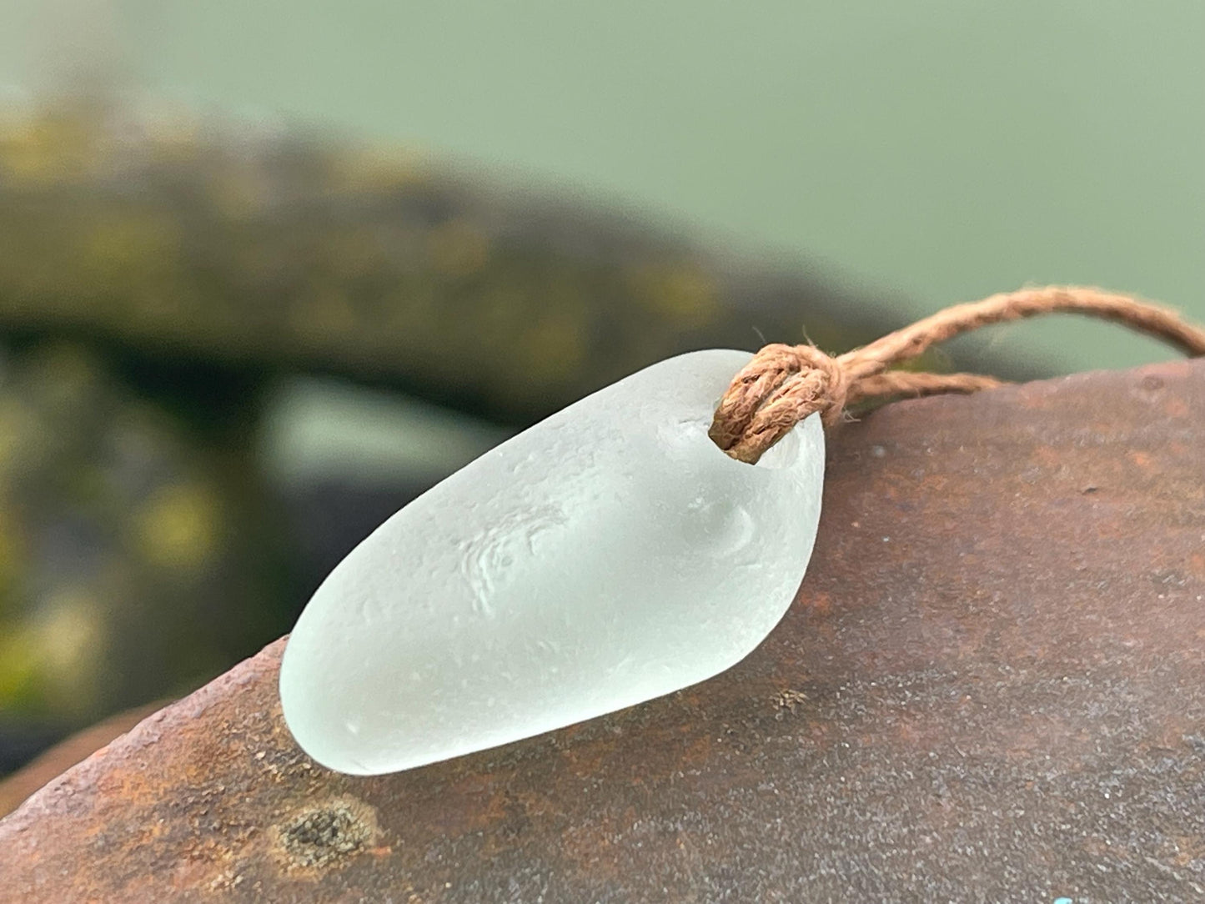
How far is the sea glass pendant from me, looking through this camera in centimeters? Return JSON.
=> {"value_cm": 5.9}
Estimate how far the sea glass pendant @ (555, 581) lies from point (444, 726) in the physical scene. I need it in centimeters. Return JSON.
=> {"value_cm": 0.8}
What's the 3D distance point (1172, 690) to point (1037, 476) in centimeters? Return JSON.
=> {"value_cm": 1.4}
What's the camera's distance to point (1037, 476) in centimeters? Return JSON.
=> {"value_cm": 7.3}
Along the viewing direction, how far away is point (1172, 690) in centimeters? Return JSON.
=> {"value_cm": 6.5}
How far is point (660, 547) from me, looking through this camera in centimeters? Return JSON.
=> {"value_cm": 6.0}
